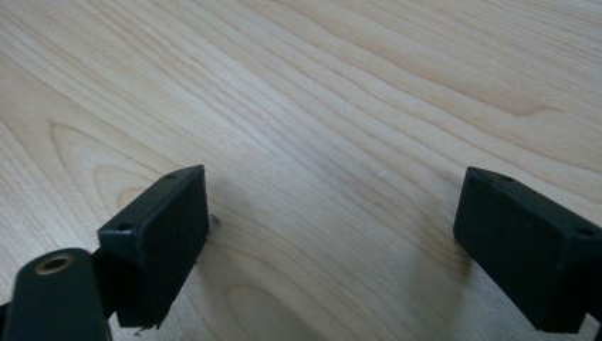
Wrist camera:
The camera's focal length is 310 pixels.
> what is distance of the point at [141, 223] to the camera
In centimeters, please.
~6.1 cm
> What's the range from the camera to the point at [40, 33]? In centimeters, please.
~14.7 cm
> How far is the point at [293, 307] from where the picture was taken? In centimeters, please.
~9.5 cm
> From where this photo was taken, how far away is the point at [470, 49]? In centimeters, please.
~14.1 cm
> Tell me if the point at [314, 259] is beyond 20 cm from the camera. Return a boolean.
false
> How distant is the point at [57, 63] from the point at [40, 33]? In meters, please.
~0.025 m
